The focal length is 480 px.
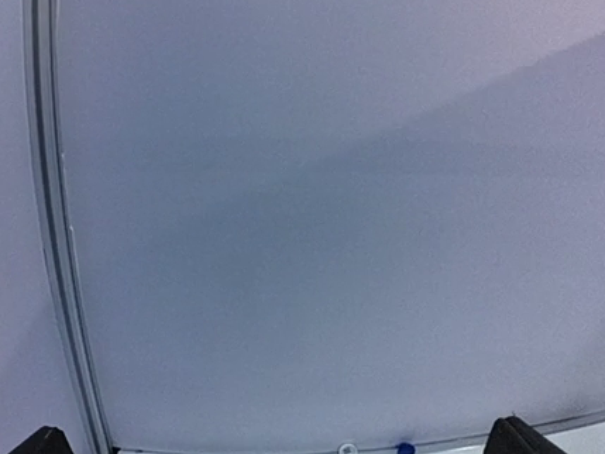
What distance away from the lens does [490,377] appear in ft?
2.432

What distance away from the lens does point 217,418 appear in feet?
2.405

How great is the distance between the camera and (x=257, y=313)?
66.2 cm

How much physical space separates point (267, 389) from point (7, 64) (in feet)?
1.891

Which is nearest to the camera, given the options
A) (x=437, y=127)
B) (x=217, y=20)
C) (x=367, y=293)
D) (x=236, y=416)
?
(x=217, y=20)

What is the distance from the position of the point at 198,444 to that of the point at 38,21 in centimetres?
69.0

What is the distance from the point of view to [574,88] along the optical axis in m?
0.566

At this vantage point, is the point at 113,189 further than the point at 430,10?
Yes

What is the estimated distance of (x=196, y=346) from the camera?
2.226 ft

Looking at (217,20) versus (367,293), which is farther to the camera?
(367,293)

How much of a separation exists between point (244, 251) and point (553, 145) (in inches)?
17.47

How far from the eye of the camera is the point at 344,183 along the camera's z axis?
598 mm

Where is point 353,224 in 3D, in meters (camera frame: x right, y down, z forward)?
(0.065, -0.003, 0.619)

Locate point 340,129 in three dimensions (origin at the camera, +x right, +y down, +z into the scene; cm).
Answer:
(4.7, -11.7, 57.2)

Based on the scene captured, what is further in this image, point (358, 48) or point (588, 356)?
point (588, 356)

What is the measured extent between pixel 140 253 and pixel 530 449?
1.960 ft

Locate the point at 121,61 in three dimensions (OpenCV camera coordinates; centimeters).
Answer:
(-21.4, -19.8, 52.5)

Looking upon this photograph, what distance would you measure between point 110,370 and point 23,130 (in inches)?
15.46

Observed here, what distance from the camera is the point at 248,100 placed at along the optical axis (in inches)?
21.76

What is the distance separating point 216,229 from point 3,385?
324mm

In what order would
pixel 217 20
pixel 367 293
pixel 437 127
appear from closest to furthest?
pixel 217 20, pixel 437 127, pixel 367 293

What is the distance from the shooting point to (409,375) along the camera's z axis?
72.4 cm

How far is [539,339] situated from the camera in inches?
28.37
